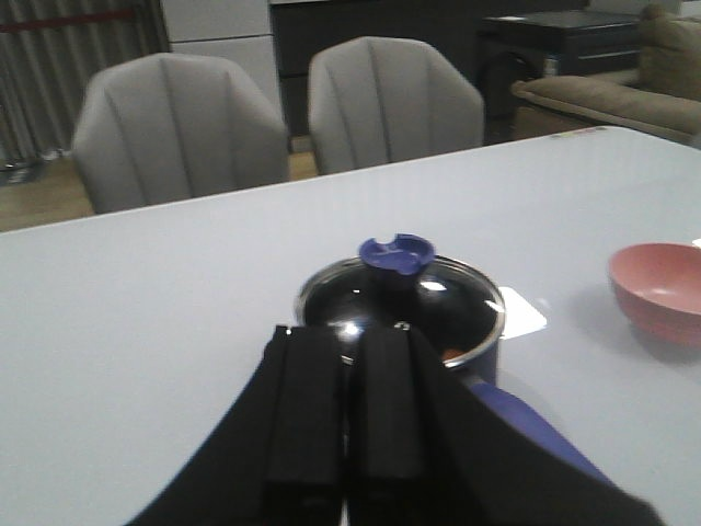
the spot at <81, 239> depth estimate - 80 cm
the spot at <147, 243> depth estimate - 77 cm
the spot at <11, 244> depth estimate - 79 cm
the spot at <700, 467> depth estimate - 39 cm
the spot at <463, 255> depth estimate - 68 cm
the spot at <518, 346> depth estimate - 52 cm
